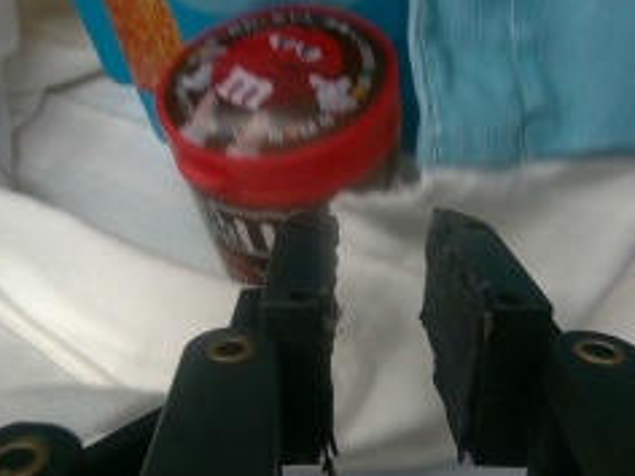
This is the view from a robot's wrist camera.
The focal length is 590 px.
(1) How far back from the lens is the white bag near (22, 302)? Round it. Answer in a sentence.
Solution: The white bag near (22, 302) appears at a camera distance of 17 cm.
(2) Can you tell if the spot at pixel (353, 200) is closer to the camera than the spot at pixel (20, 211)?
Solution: yes
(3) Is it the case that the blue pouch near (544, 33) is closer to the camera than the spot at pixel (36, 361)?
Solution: yes
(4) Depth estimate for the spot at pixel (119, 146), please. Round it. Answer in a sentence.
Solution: From where the picture was taken, the spot at pixel (119, 146) is about 26 cm away.
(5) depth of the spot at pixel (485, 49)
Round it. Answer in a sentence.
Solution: The image puts the spot at pixel (485, 49) at a depth of 12 cm.
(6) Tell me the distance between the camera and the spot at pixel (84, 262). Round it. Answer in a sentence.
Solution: The estimated depth of the spot at pixel (84, 262) from the camera is 17 cm.
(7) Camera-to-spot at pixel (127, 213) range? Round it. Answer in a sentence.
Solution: The camera is separated from the spot at pixel (127, 213) by 23 cm.
